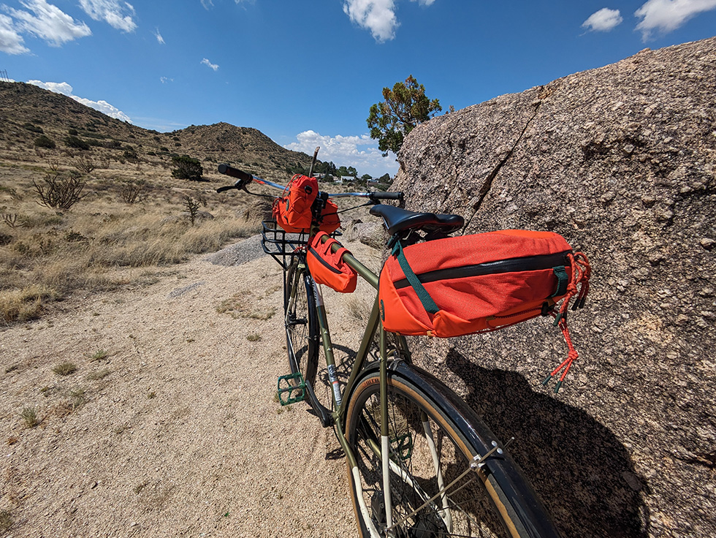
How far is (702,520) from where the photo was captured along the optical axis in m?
1.19

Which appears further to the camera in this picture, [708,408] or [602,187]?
[602,187]

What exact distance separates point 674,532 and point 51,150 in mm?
39441

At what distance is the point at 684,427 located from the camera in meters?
1.24

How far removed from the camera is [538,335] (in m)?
1.73

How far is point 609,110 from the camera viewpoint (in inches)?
58.9

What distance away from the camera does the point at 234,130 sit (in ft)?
227

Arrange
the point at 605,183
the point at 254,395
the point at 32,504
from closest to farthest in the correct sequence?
1. the point at 605,183
2. the point at 32,504
3. the point at 254,395

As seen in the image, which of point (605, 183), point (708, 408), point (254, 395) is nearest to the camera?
point (708, 408)

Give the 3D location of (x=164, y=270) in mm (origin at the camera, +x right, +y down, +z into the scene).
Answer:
(-4366, 25, 6551)

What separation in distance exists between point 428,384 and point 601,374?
0.99 m

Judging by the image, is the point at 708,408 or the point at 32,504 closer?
the point at 708,408

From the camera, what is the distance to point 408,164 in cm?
284

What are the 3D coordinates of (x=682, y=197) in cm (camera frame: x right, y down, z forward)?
(140, -31, 126)

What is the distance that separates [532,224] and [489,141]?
705 millimetres

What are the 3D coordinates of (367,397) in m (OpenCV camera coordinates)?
(0.05, 0.68, 1.54)

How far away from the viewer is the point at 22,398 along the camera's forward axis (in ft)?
9.41

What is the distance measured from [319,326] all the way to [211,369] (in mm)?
1967

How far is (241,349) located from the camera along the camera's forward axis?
151 inches

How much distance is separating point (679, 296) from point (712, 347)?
224mm

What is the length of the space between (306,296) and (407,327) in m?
1.58

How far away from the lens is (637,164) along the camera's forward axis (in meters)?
1.39

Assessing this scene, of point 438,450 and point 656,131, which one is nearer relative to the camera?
point 656,131
